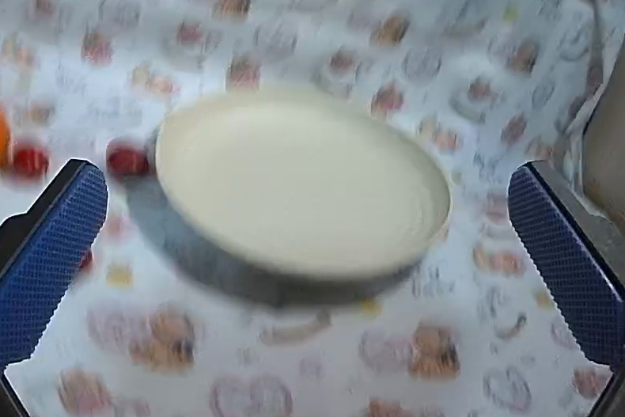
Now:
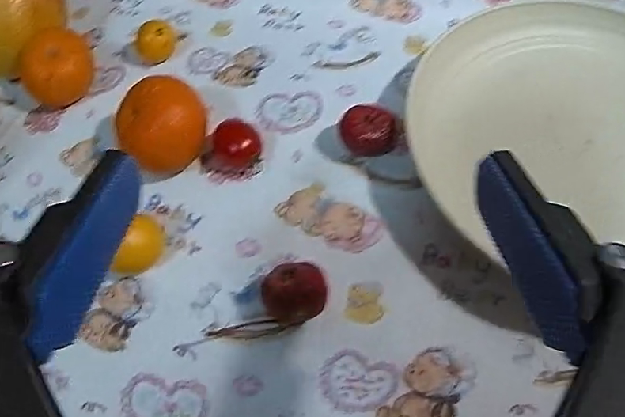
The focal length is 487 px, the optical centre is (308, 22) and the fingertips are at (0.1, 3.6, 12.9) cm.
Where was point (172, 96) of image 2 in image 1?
out of view
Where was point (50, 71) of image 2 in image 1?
out of view
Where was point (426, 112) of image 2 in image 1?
[176, 154]
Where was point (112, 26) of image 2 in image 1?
out of view
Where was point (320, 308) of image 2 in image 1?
[87, 277]
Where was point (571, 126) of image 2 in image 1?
[291, 176]
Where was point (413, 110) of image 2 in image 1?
[163, 153]
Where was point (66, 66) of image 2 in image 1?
out of view
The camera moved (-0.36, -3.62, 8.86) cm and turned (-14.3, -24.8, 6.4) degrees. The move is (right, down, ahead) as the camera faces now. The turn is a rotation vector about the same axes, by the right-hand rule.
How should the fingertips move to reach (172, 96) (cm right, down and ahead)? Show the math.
Same point in image 1: out of view, so can't triangulate
Estimated depth ≈ 22.2 cm
Right of the camera ≈ -6.5 cm
Down from the camera ≈ 3.5 cm
Offset = (right, down, depth) − fingertips = (-6.5, 3.5, 22.2) − (0.1, 3.6, 12.9) = (-6.6, -0.1, 9.3) cm
Would closing now pinch that exact spot? no
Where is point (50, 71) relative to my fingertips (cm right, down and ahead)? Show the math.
Same point in image 1: out of view, so can't triangulate
Estimated depth ≈ 25.8 cm
Right of the camera ≈ -15.3 cm
Down from the camera ≈ 2.9 cm
Offset = (right, down, depth) − fingertips = (-15.3, 2.9, 25.8) − (0.1, 3.6, 12.9) = (-15.4, -0.7, 12.9) cm
Would closing now pinch that exact spot? no
